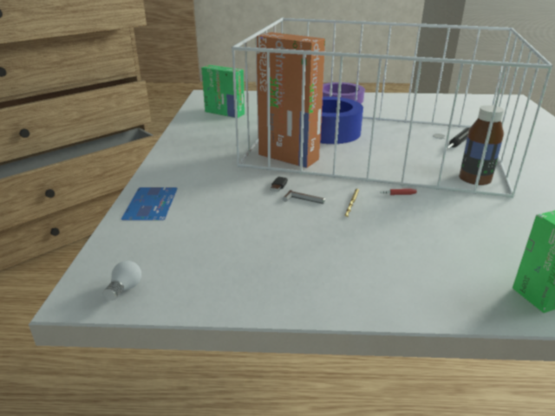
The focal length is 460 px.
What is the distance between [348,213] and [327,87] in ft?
1.678

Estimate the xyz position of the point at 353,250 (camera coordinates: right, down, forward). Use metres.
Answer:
(0.084, 0.047, 0.514)

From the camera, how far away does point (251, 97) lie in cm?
100.7

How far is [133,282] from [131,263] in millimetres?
18

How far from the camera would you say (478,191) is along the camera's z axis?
0.623m

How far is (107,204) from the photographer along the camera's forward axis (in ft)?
5.352

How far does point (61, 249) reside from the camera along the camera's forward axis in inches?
62.21

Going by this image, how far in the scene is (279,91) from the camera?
2.182ft

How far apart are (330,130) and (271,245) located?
31.3 cm

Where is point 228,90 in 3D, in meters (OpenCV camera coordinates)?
(-0.092, -0.220, 0.870)

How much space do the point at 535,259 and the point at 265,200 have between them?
0.319 m

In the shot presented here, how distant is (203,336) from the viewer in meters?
0.416

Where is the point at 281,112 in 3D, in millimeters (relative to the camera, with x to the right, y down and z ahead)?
(6, -140, 679)

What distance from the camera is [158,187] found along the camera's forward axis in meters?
0.640

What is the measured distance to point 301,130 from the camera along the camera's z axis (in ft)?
2.118

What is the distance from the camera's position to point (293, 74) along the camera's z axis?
2.102 ft
